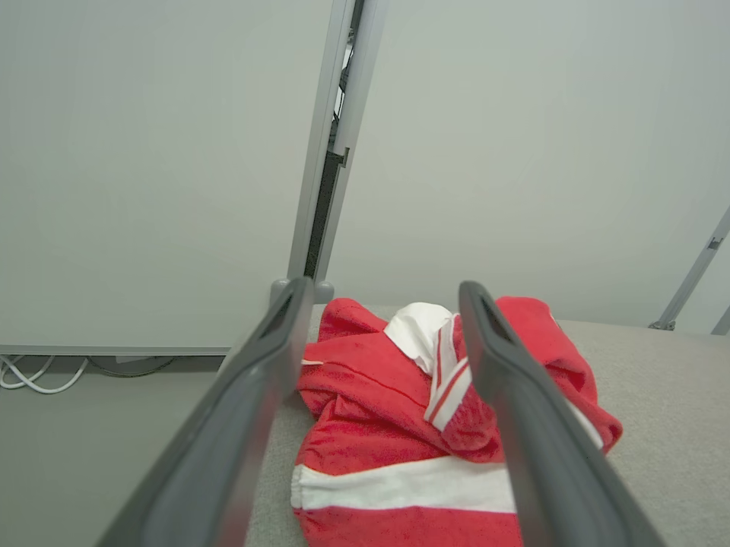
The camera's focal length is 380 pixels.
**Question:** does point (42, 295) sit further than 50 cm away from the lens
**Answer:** Yep.

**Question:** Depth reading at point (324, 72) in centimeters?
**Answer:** Approximately 56.5 cm.

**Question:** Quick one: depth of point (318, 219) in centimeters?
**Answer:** Approximately 68.6 cm.

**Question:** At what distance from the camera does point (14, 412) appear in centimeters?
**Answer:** Approximately 61.7 cm.

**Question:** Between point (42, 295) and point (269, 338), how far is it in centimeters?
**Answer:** Approximately 72.8 cm.

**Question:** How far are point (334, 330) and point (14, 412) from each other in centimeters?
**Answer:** Approximately 63.7 cm.

